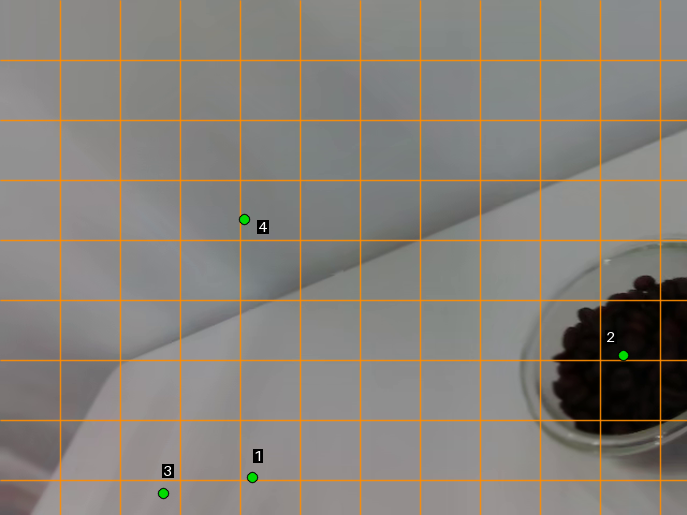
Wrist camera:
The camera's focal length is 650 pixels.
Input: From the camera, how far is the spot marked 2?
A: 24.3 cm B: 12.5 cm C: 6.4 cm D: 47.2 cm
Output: A
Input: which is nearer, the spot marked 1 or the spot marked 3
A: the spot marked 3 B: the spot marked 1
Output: B
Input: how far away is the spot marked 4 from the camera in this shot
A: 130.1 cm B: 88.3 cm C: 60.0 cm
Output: C
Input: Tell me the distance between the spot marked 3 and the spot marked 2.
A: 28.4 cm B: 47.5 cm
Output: B
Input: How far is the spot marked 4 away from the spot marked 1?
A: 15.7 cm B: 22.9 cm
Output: B
